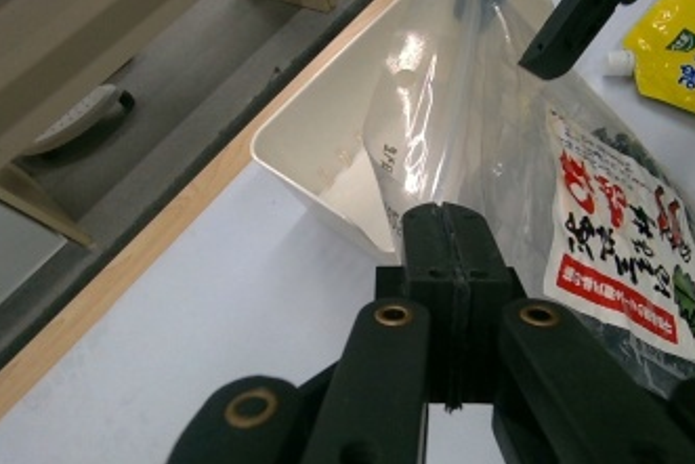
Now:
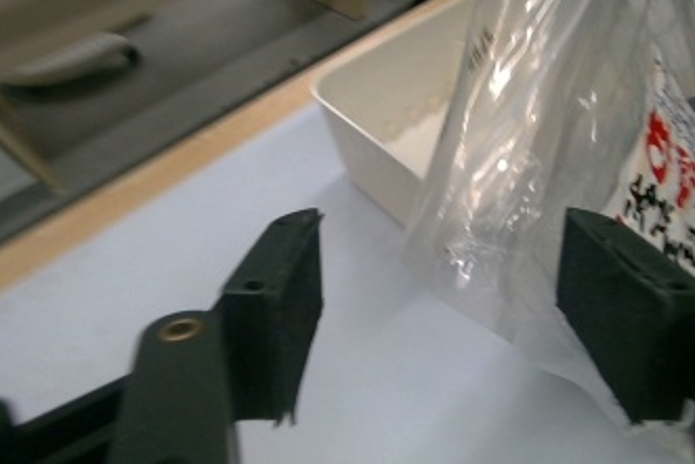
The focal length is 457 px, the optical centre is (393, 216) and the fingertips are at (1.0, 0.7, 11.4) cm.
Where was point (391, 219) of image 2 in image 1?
[356, 247]
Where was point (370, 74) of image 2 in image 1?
[306, 118]
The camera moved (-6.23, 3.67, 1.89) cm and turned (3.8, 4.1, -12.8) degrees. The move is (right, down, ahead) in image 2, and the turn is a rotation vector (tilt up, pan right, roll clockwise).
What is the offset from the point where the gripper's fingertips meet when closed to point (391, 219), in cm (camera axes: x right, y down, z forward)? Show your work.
In image 1: (356, 247)
Lens distortion: small
Without the rotation = (356, 247) rotated by (-3.8, -4.1, 12.8) degrees = (313, 265)
Disparity in x = 313 − 391 = -78 px
Pixels from centre = 313 − 393 = -80 px
Depth = (focal length × move right − pixels from centre × move ahead) ÷ disparity = (457 × (-6.23) − (-80) × 1.89) ÷ (-78) = (-2847.11 − (-151.2)) ÷ (-78) = -2695.91 ÷ (-78) = 34.6 cm
Right of the camera = (x − centre x) × depth ÷ focal length = (391 − 393) × 34.6 ÷ 457 = -0.2 cm
Down from the camera = (y − centre y) × depth ÷ focal length = (219 − 216) × 34.6 ÷ 457 = 0.2 cm
Offset = (right, down, depth) − fingertips = (-0.2, 0.2, 34.6) − (1.0, 0.7, 11.4) = (-1.2, -0.5, 23.2) cm
Would closing now pinch that exact spot? no
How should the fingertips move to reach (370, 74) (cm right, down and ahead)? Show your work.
In image 1: (306, 118)
Lens distortion: small
Without the rotation = (306, 118) rotated by (-3.8, -4.1, 12.8) degrees = (294, 127)
Disparity in x = 294 − 370 = -76 px
Pixels from centre = 294 − 393 = -99 px
Depth = (focal length × move right − pixels from centre × move ahead) ÷ disparity = (457 × (-6.23) − (-99) × 1.89) ÷ (-76) = (-2847.11 − (-187.11)) ÷ (-76) = -2660 ÷ (-76) = 35.0 cm
Right of the camera = (x − centre x) × depth ÷ focal length = (370 − 393) × 35.0 ÷ 457 = -1.8 cm
Down from the camera = (y − centre y) × depth ÷ focal length = (74 − 216) × 35.0 ÷ 457 = -10.9 cm
Offset = (right, down, depth) − fingertips = (-1.8, -10.9, 35.0) − (1.0, 0.7, 11.4) = (-2.8, -11.6, 23.6) cm
Would closing now pinch that exact spot? no
